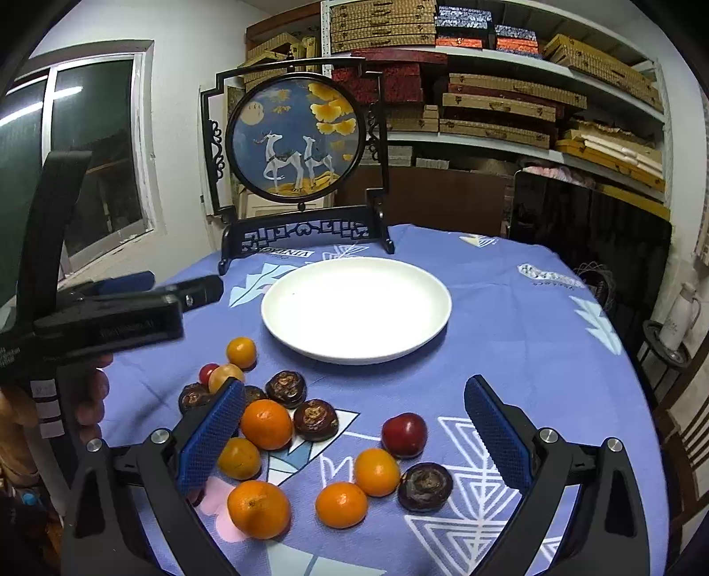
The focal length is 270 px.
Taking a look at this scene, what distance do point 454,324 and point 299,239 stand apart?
415 mm

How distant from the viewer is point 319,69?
96.3 centimetres

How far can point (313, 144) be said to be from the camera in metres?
0.51

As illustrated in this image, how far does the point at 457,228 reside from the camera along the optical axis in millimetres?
1193

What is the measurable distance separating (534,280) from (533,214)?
742mm

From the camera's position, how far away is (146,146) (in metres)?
0.91

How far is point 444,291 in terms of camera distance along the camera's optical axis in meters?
0.37

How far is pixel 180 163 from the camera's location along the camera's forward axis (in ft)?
3.59

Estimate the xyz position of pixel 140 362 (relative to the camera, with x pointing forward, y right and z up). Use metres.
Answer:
(0.293, -0.309, -0.087)

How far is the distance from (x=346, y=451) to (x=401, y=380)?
10.1cm

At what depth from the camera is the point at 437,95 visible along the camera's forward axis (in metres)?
0.96

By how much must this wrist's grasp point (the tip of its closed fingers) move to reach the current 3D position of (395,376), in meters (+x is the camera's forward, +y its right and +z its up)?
(0.156, 0.040, -0.045)

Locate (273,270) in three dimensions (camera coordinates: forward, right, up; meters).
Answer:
(0.526, -0.167, 0.061)

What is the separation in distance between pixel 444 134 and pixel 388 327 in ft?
3.63

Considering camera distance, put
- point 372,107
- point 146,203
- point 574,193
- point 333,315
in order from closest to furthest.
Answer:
point 333,315, point 372,107, point 574,193, point 146,203

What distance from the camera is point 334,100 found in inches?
18.37

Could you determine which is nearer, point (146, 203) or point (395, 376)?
point (395, 376)

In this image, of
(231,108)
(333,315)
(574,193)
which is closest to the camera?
(333,315)

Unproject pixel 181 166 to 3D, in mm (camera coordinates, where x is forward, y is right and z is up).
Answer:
(1107, -941, 723)

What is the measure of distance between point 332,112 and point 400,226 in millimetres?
372

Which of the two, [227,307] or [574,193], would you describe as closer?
[227,307]

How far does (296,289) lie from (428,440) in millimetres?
300

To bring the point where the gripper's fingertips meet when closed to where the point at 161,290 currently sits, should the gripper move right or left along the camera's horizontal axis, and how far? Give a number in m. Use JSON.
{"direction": "left", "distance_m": 0.098}

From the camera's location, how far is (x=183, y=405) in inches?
8.78

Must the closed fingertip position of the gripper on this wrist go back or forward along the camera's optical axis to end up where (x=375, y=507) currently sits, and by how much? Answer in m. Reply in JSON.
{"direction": "forward", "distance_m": 0.034}

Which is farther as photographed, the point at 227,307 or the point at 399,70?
the point at 399,70

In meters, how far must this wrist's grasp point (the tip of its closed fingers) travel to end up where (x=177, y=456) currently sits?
0.09
